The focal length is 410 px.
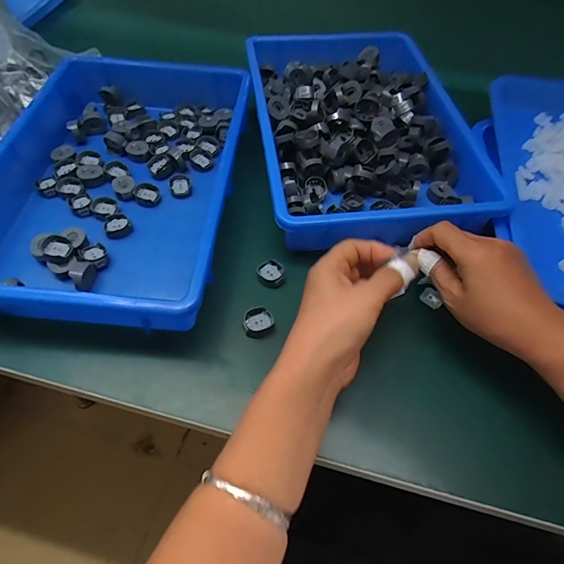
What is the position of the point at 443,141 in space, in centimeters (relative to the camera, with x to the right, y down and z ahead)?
(18.8, -16.3, 47.3)

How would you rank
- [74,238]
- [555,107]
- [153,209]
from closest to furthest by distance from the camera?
[74,238] → [153,209] → [555,107]

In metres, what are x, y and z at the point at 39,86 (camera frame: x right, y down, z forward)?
(-0.308, -0.248, 0.515)

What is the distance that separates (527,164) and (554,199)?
0.192 feet

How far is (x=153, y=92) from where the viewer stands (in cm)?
57.0

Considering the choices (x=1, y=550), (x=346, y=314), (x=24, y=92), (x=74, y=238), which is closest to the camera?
(x=346, y=314)

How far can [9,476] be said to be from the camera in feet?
3.02

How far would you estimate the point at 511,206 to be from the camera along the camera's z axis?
0.42 meters

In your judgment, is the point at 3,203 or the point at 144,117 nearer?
the point at 3,203

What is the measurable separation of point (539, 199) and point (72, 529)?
1076mm

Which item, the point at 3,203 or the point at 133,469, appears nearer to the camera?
the point at 3,203

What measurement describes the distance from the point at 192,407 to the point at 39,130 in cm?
38.8

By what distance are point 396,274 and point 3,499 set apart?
3.521ft

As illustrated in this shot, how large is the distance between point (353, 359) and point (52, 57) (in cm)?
60.4

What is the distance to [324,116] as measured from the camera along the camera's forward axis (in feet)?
1.61

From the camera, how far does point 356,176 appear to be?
47.0cm

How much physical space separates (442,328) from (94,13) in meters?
0.88

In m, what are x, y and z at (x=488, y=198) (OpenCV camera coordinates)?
(0.229, -0.093, 0.450)

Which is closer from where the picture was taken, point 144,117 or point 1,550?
point 144,117

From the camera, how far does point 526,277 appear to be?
32.7 centimetres

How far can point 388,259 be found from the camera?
0.33 m

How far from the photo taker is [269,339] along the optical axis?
1.241 feet

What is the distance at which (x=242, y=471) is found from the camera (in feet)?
0.83
